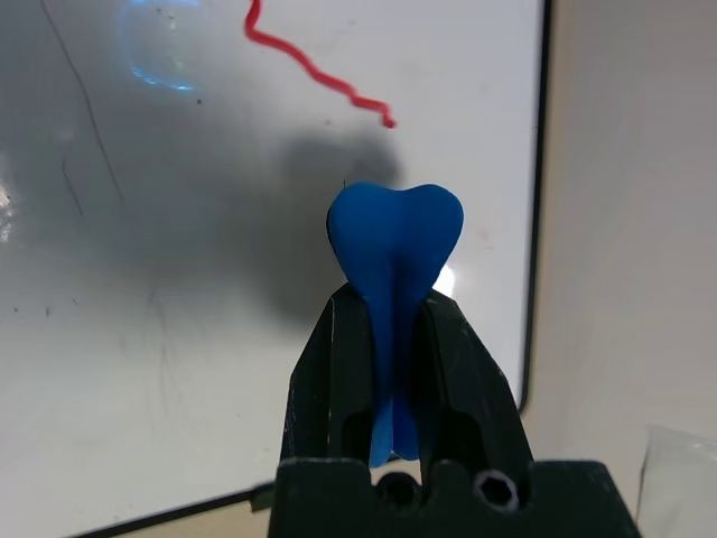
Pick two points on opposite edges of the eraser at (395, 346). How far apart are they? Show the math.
Actual size: about 6.5 cm
Edges: (395, 189), (395, 453)
Apparent size = 453 - 189 = 264 px
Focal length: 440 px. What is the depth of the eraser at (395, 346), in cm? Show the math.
Distance = focal length * actual size / apparent size = 440 * 6.5 / 264 = 10.8 cm
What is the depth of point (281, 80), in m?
0.121
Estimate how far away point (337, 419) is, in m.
0.076
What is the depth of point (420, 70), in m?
0.129
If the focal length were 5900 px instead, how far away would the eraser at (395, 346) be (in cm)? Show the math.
Distance = focal length * actual size / apparent size = 5900 * 6.5 / 264 = 145.3 cm
